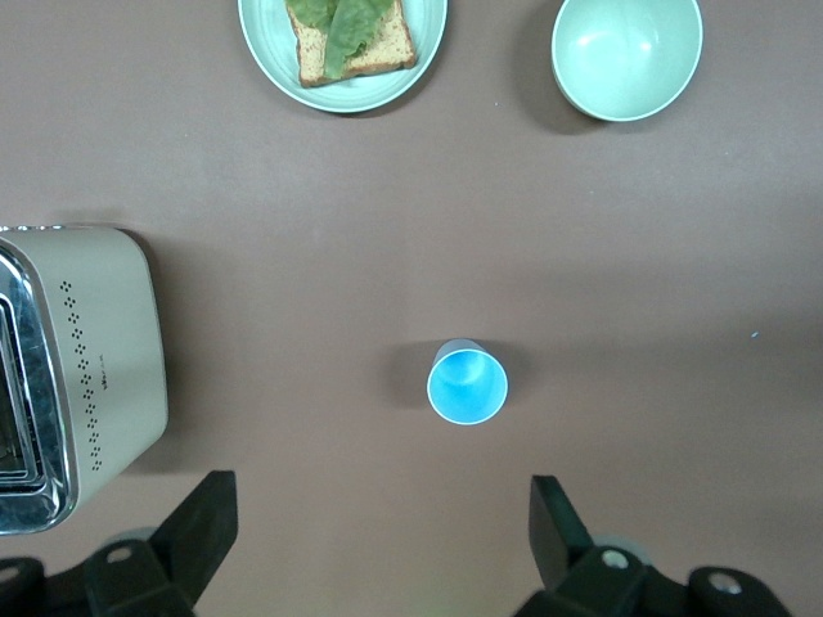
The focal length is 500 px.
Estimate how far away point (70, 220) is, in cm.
53.6
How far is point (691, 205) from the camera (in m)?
0.53
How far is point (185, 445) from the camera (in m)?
0.59
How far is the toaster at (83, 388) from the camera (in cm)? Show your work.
True size ≈ 24.8 cm
Edge pixels: (83, 228), (83, 503)
Size in the image = 503 - 228 = 275 px
Distance = focal length * true size / size in the image = 500 * 24.8 / 275 = 45.1 cm
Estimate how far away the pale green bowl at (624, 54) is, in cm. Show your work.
True size ≈ 13.0 cm
Edge pixels: (552, 60), (697, 60)
Size in the image = 697 - 552 = 145 px
Distance = focal length * true size / size in the image = 500 * 13.0 / 145 = 44.8 cm
